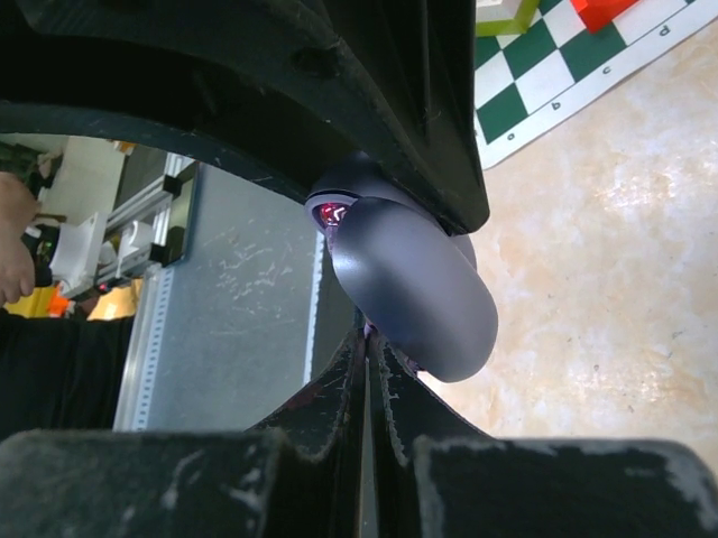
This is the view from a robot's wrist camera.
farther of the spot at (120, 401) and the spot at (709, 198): The spot at (120, 401).
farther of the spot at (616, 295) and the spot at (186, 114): The spot at (616, 295).
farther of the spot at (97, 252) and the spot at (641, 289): The spot at (97, 252).
